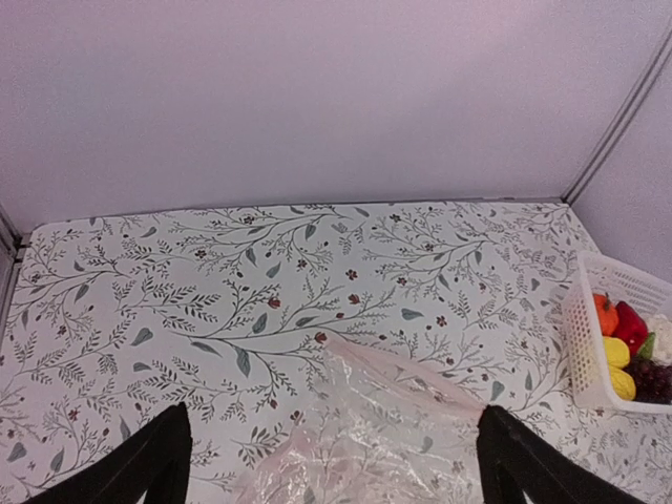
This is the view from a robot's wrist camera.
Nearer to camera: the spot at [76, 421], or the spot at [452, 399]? spot at [76, 421]
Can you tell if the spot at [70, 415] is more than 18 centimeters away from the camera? yes
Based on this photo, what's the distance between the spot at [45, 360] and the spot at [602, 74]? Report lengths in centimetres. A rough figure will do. 100
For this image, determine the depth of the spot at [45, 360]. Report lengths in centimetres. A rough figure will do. 33
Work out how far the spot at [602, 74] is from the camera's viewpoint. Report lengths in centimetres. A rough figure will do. 49
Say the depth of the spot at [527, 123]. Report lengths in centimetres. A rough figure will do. 56
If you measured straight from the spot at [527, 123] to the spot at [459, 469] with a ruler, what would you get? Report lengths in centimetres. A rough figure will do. 57
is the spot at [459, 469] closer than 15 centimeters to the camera no
